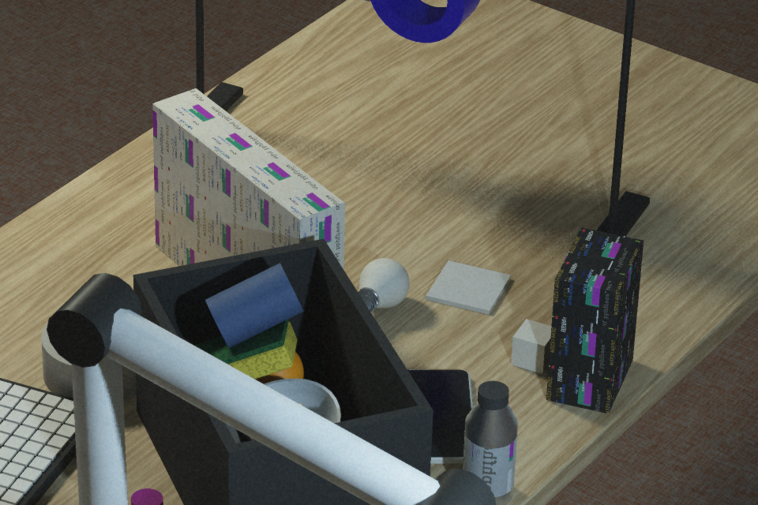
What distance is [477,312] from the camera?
3177 mm

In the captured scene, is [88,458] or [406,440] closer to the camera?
[88,458]

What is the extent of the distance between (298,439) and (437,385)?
0.64 metres

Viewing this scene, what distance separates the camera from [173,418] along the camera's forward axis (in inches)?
113.06

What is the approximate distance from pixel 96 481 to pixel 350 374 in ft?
1.47

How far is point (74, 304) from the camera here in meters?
2.46

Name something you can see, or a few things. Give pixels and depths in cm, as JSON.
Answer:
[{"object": "box", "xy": [594, 319], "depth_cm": 297.5}, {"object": "cylinder", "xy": [254, 305], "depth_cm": 288.2}]

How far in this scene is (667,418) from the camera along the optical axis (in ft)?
14.24

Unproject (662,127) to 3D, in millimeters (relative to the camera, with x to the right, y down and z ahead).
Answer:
(335, -148, 3498)

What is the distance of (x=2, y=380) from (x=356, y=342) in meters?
0.39

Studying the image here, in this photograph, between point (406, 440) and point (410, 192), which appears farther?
point (410, 192)

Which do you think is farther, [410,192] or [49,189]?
[49,189]

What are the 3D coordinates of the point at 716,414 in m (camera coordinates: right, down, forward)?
(0.496, 0.238, 4.351)

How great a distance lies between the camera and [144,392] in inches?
116.96

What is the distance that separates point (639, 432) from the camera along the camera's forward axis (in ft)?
14.14

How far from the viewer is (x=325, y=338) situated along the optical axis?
3.00 m

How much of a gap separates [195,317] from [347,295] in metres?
0.17

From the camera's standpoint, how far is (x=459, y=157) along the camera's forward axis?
11.260ft
